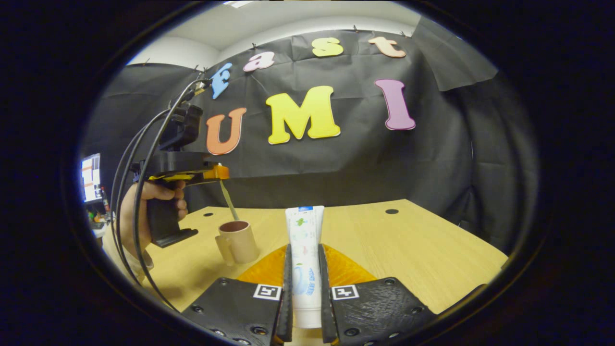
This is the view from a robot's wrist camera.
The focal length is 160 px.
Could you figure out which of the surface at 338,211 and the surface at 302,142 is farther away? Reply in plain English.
That would be the surface at 302,142.
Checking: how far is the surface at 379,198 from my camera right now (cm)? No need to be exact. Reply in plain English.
64 centimeters, roughly.
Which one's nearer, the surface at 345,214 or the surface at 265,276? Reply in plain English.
I'd say the surface at 265,276.
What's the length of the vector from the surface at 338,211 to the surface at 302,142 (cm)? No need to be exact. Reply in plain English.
~39 centimeters
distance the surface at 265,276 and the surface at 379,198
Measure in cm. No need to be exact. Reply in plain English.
~66 centimeters
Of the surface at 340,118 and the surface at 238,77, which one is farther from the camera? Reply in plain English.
The more distant is the surface at 238,77.
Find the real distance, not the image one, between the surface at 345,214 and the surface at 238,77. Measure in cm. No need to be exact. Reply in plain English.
Best guess: 120 centimeters.
